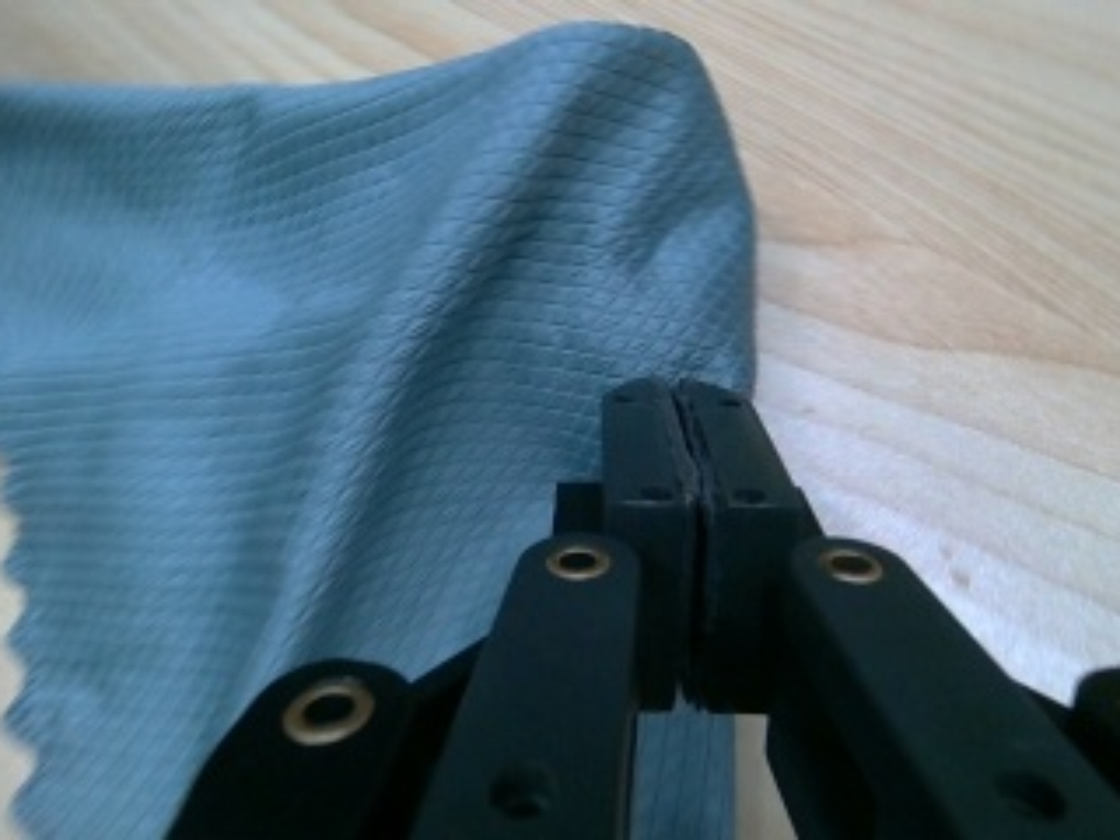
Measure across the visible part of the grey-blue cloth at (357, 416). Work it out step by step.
True size ≈ 13.2 cm
Edges: (8, 471), (752, 355)
Size in pixels = sqrt((752 - 8)^2 + (471 - 355)^2) = 753 px
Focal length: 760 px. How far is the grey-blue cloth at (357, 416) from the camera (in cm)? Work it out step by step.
Depth = focal length * true size / size in pixels = 760 * 13.2 / 753 = 13.3 cm
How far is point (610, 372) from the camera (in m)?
0.111
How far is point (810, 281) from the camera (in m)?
0.147
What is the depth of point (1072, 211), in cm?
15.1
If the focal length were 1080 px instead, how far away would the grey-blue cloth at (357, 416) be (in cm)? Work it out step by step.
Depth = focal length * true size / size in pixels = 1080 * 13.2 / 753 = 18.9 cm
